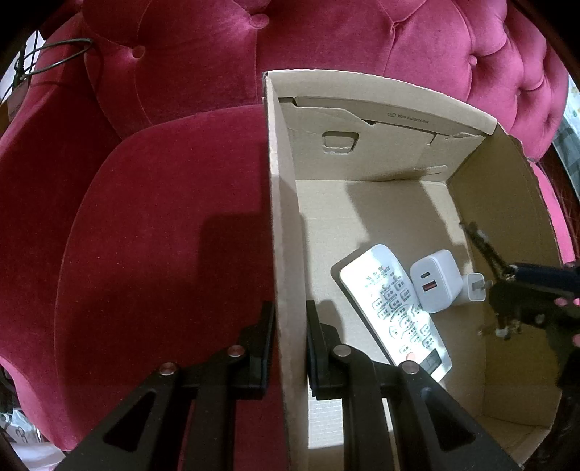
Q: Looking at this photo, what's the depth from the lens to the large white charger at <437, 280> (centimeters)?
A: 14.0
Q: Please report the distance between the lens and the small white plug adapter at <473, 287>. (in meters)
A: 0.144
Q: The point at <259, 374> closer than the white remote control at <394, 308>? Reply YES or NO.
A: YES
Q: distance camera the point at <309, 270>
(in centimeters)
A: 18.1
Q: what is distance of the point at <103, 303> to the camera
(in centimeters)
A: 16.9
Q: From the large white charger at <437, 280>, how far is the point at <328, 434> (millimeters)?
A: 150
